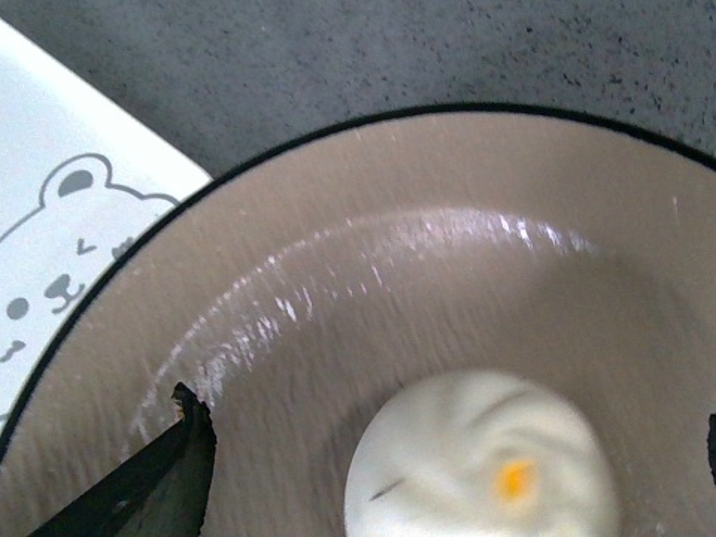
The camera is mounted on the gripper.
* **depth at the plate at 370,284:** 17.5 cm
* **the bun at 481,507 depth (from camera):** 10.7 cm
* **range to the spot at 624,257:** 15.0 cm
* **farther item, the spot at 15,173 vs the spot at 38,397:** The spot at 15,173
